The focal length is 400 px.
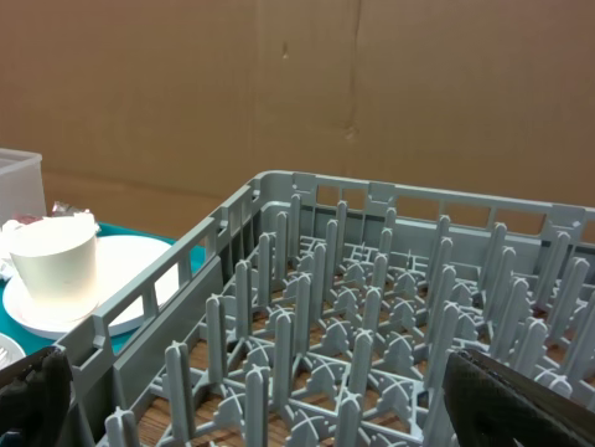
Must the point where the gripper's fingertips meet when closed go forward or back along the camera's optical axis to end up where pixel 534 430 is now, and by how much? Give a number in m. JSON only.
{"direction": "back", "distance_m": 0.024}

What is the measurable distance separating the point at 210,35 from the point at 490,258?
1.617 ft

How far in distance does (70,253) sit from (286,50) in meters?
0.408

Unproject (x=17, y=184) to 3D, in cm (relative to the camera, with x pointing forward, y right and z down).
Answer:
(52.8, -39.4, -5.5)

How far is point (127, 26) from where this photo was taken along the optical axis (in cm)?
63.6

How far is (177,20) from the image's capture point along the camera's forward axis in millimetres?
606

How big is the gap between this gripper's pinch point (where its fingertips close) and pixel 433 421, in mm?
224

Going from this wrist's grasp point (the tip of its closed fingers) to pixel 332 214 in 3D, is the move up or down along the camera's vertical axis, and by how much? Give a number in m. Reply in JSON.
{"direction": "up", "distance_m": 0.046}

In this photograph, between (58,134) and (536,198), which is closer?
(536,198)

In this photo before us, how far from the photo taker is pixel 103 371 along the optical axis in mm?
250

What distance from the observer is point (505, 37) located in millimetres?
498

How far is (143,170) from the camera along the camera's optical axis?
738mm

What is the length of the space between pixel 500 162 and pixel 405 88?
0.156 m

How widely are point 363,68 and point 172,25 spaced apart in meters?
0.307

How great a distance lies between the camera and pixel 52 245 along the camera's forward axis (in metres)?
0.343

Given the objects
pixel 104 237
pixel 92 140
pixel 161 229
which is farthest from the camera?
pixel 92 140

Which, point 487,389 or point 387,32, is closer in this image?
point 487,389

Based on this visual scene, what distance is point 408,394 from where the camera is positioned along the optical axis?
319mm

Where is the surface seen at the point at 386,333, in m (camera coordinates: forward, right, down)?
(0.389, 0.082, 0.103)

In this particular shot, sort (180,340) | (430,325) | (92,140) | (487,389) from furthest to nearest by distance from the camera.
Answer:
(92,140) > (430,325) > (180,340) > (487,389)

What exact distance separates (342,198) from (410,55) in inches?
8.21

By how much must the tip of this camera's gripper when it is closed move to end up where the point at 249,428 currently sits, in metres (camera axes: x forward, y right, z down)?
(0.139, -0.018, 0.086)

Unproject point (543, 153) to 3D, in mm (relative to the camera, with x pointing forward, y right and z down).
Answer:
(536, 307, -88)

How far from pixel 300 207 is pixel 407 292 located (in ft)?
0.545

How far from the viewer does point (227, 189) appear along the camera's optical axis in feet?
2.286

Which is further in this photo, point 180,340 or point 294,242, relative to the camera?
point 294,242

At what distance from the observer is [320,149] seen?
2.031 ft
